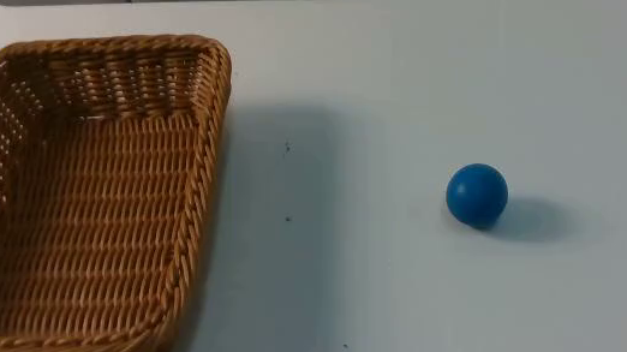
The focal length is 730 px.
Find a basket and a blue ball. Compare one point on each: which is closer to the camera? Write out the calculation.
Basket: at (105, 125), depth ≈ 59.5 cm
Blue ball: at (476, 191), depth ≈ 49.6 cm
Comparison: 49.6 < 59.5
Answer: blue ball
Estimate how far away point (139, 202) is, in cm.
53.7
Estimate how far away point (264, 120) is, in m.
0.615
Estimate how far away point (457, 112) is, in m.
0.610
